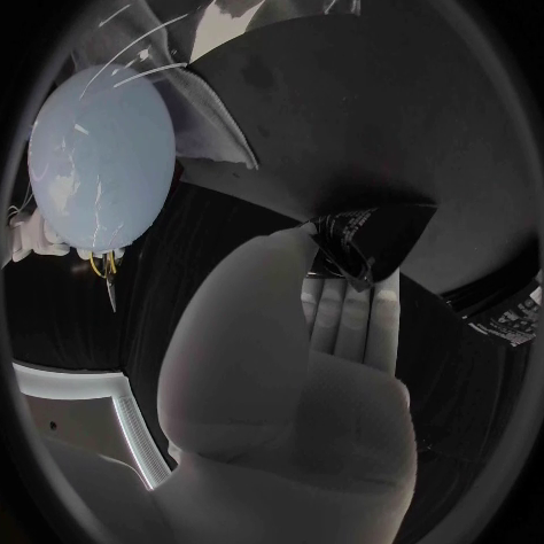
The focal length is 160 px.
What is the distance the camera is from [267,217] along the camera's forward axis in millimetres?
682

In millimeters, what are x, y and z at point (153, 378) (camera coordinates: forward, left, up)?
(848, 868, -621)

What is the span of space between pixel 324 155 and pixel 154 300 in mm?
1228

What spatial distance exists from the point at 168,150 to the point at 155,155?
0.055 ft

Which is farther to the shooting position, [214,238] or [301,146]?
[214,238]

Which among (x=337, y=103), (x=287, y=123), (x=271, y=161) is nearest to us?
(x=337, y=103)

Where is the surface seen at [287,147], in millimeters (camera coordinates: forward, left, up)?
(136, -15, 99)

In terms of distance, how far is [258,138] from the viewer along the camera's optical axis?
0.471ft

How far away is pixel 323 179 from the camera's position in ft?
0.492

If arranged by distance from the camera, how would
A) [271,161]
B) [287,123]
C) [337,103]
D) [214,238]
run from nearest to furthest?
[337,103]
[287,123]
[271,161]
[214,238]

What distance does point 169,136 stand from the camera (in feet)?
0.380

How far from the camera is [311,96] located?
7.8cm

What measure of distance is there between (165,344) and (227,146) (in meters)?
1.031

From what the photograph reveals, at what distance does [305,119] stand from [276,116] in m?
0.028

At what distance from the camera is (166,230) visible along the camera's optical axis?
37.87 inches

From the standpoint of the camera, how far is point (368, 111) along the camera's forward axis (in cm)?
6.5

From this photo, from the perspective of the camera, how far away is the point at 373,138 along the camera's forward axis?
7.8cm

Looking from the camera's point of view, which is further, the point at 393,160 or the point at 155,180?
the point at 155,180

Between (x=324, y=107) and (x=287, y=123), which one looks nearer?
(x=324, y=107)

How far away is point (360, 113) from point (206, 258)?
826mm

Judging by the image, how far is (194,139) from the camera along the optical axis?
0.634ft

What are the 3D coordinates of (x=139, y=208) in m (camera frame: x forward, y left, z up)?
(0.115, 0.129, 0.049)

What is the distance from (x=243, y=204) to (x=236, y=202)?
0.048 m
